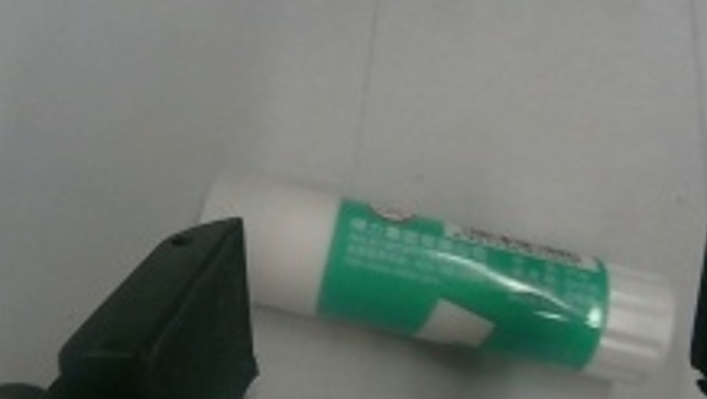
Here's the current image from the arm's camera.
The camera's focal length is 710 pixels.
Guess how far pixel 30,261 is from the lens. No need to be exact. 16cm
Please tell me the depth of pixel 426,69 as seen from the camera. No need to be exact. 19cm
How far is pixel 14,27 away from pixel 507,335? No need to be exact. 14cm
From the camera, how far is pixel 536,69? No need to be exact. 19cm
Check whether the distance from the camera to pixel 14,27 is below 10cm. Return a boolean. false
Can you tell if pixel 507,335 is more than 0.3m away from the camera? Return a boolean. false
